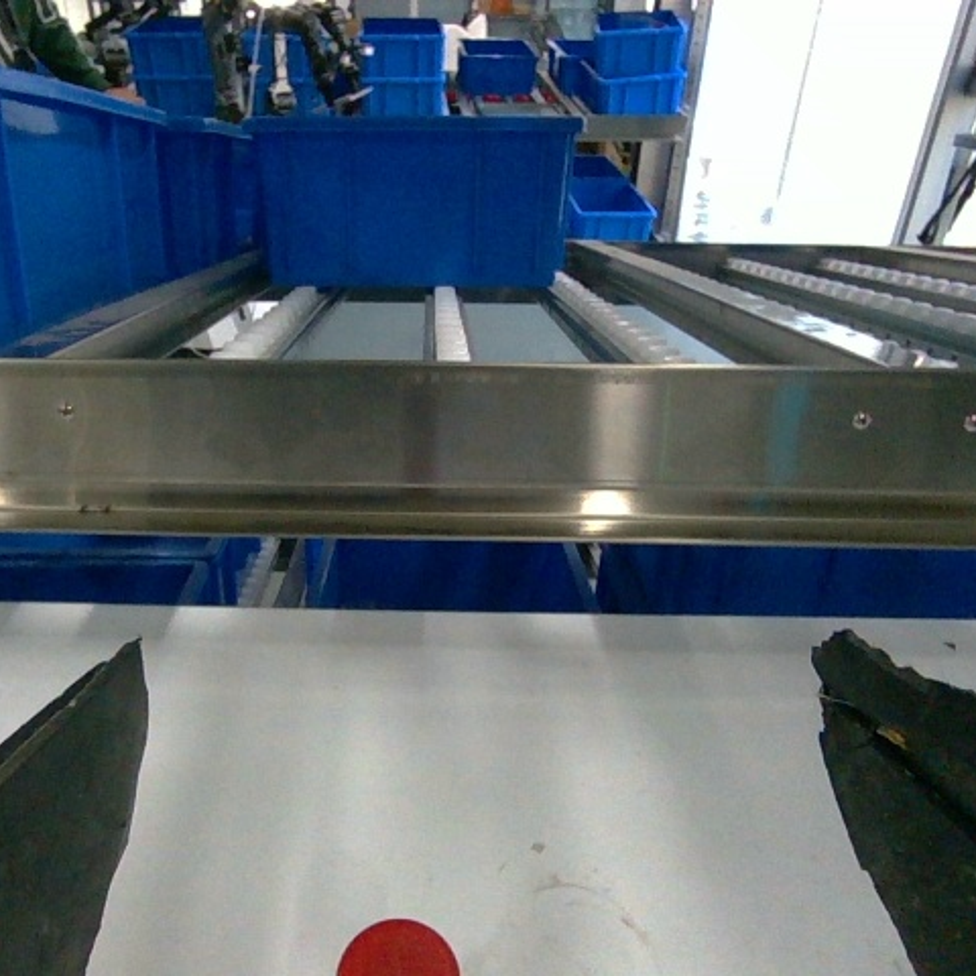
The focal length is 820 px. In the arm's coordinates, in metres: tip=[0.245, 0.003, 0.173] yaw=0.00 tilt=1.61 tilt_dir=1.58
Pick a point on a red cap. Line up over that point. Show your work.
Red cap: at (397, 948)
Spot straight below the gripper: below the image
Gap right in the image ≈ -0.011 m
Gap up in the image ≈ 0.065 m
Image right, in the arm's axes = (cos(yaw), sin(yaw)) = (cos(0.00), sin(0.00)) = (1.000, 0.000)
Image up, in the arm's axes = (-sin(yaw), cos(yaw)) = (0.000, 1.000)
Move = gap right × image right + gap up × image up = -0.011 × (1.000, 0.000) + 0.065 × (0.000, 1.000) = (-0.011, 0.065) m
Target = tip + move = (0.245, 0.003) + (-0.011, 0.065) = (0.234, 0.068) m
Length of the move = √((-0.011)² + 0.065²) = 0.066 m
Already lined up (within 0.02 m)? 0.066 ≥ 0.02, so no
